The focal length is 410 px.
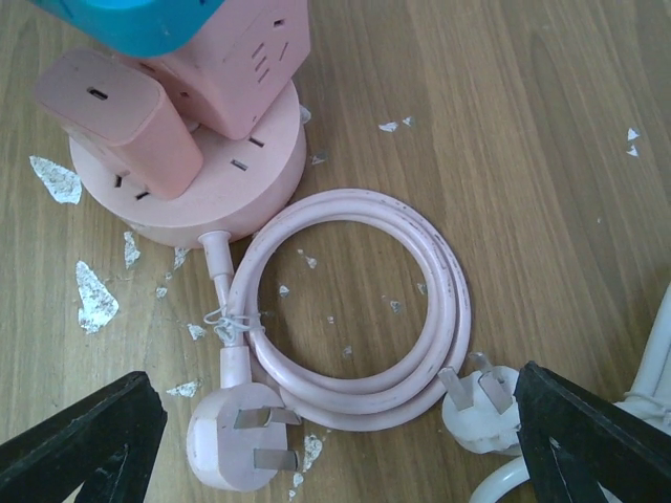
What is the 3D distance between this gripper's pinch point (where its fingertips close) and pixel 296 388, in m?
0.069

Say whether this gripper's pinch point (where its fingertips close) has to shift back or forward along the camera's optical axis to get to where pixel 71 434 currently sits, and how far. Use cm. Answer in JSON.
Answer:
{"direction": "back", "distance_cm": 3.1}

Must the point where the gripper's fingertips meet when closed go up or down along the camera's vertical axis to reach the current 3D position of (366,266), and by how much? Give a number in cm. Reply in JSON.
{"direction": "up", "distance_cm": 2.7}

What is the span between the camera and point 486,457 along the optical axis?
166mm

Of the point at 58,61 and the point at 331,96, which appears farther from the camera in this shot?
the point at 331,96

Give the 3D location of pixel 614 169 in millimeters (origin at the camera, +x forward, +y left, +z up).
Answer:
(202, -138, 42)

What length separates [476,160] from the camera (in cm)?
20.4

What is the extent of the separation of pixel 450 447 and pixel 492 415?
0.102 feet

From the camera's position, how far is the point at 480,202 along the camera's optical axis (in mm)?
197

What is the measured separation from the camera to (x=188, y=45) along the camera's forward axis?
0.123 m

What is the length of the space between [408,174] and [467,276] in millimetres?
57

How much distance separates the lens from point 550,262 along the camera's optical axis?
189 mm

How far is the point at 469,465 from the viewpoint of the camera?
0.165 m

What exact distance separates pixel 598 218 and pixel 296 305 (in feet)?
0.490

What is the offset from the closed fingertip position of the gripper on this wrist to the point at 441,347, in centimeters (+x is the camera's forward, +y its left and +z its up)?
(7.1, -4.2, -0.5)

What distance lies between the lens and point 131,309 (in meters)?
0.184

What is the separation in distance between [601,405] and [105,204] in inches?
6.96

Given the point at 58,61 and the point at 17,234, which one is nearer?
the point at 58,61

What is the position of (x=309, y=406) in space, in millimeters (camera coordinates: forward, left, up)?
(162, 11, -60)

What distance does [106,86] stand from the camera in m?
0.133

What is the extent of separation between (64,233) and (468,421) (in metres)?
0.197

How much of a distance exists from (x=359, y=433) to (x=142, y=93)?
0.150 m

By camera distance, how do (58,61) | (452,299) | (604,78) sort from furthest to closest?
(604,78)
(452,299)
(58,61)

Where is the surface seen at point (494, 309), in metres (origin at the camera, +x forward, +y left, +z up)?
(0.183, -0.070, -0.025)

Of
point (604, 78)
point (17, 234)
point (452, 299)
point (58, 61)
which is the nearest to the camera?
point (58, 61)

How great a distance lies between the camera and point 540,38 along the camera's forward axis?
225 mm
